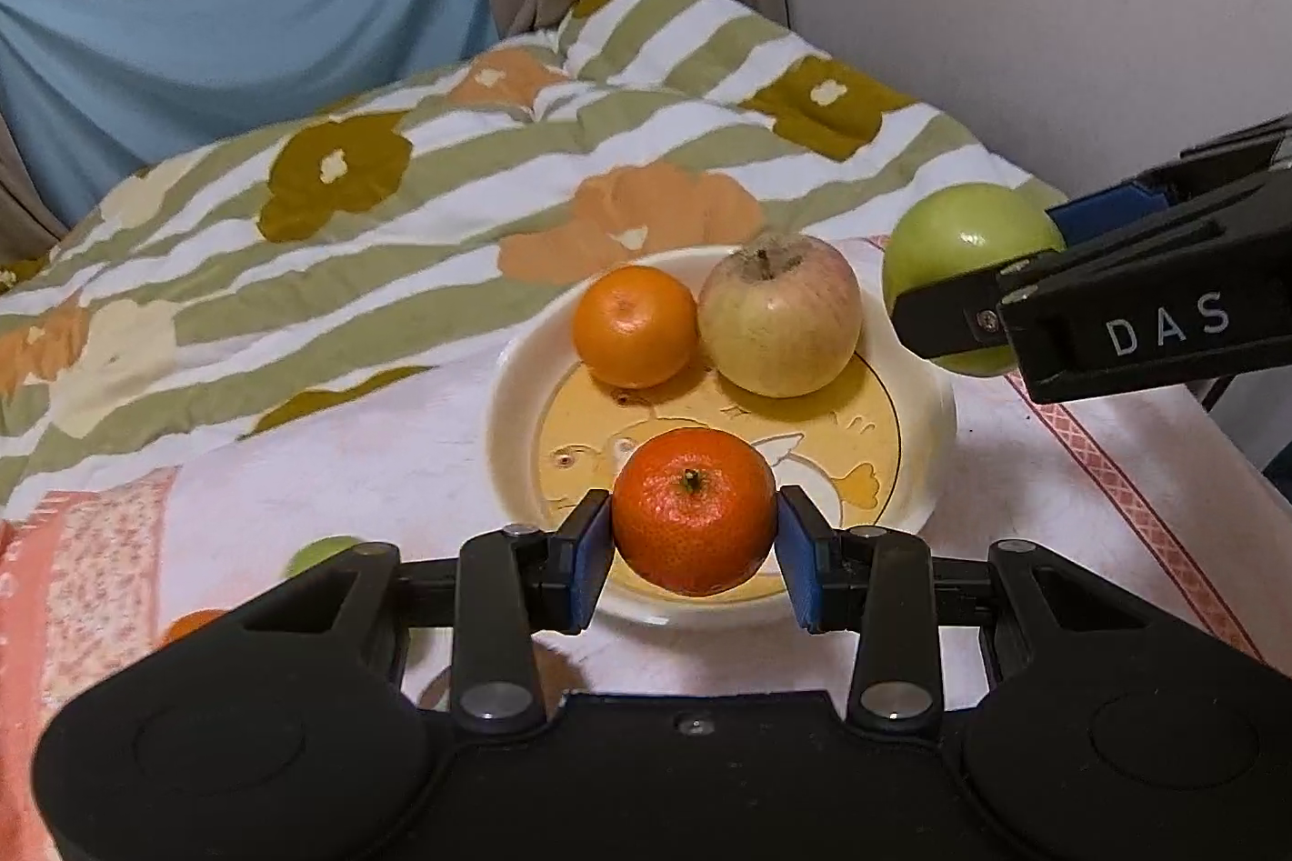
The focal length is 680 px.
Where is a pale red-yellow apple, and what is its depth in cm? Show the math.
Position in the image: (781, 316)
Opposite edges: (697, 315), (863, 315)
Apparent span = 863 - 697 = 166 px
Real span ≈ 7.0 cm
Distance = focal length · real span / apparent span = 680 · 7.0 / 166 = 28.7 cm
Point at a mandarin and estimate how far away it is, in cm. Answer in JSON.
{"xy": [695, 512], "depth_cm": 13.2}
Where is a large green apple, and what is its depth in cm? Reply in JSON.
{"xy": [967, 248], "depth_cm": 15.7}
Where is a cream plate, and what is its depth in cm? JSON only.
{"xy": [526, 394], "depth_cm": 30.8}
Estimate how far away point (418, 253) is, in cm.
72.0
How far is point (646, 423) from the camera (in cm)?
30.8
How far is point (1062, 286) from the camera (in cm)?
9.6
